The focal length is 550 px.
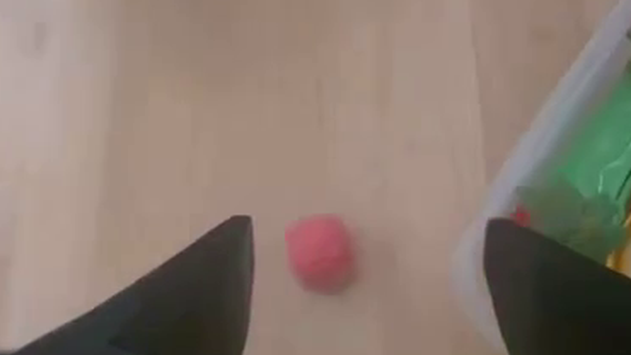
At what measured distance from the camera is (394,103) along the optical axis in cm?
25.6

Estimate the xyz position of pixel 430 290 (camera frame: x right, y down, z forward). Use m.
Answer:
(0.048, 0.047, 0.234)

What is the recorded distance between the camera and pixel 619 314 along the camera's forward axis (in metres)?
0.069

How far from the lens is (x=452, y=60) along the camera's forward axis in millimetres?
255

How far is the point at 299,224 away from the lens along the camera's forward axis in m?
0.231

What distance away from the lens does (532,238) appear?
9.5 centimetres

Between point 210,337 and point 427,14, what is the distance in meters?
0.218

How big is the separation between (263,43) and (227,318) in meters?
0.203

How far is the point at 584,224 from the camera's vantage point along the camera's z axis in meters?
0.189

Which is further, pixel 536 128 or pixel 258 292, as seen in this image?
pixel 258 292

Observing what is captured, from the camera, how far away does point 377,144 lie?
0.830 ft

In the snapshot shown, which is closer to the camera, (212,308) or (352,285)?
(212,308)

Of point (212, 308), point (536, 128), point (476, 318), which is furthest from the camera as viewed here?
point (476, 318)

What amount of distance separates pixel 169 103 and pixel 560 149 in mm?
182

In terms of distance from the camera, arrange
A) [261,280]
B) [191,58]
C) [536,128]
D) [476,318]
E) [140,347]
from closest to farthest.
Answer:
[140,347] < [536,128] < [476,318] < [261,280] < [191,58]

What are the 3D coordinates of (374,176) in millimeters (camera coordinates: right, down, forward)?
(26, 0, 250)

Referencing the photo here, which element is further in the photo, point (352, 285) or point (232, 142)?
point (232, 142)

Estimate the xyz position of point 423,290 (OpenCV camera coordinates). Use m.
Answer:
(0.046, 0.048, 0.234)

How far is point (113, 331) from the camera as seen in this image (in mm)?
63

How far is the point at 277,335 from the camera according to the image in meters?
0.242

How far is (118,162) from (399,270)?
148mm

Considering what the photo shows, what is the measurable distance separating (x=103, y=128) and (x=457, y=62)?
179mm

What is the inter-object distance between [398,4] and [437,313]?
0.476 feet
